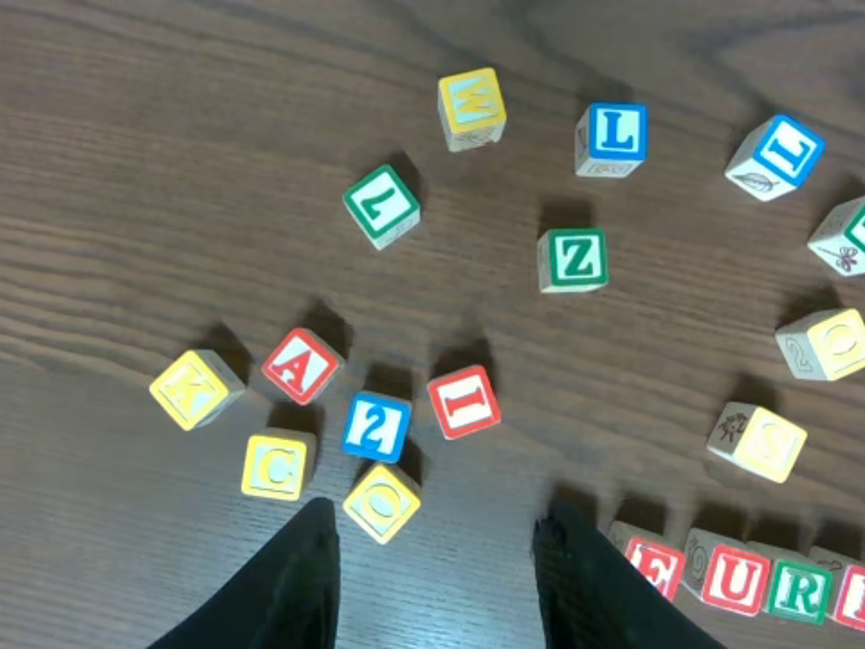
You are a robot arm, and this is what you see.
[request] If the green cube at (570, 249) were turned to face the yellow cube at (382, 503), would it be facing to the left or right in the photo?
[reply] left
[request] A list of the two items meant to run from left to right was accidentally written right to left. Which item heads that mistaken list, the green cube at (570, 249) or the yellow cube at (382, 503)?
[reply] the green cube
